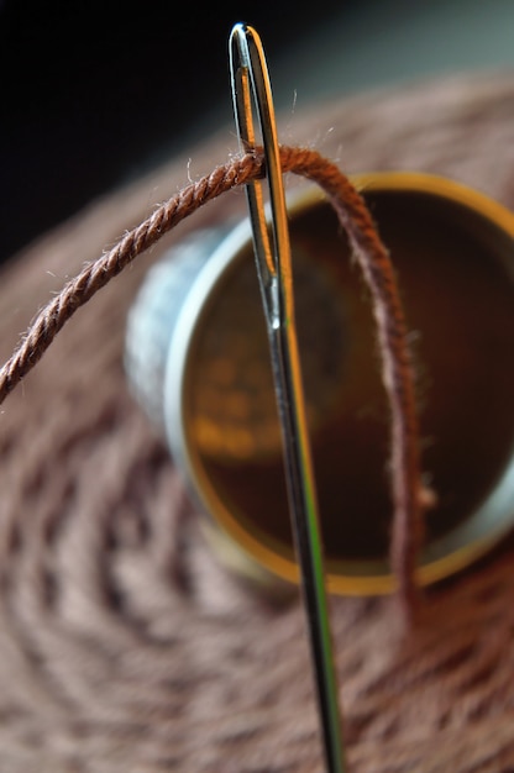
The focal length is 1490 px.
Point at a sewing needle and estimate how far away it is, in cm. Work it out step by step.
Pixel: (284, 369)
Endpoints: (241, 24), (334, 771)
Size in pixels = sqrt((334 - 241)^2 + (771 - 24)^2) = 753 px
Real size ≈ 2.7 cm
Distance from the camera = focal length * real size / size in pixels = 1490 * 2.7 / 753 = 5.3 cm
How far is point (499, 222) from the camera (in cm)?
7.0
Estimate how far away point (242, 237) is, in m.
0.068
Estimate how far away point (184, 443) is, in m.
0.069
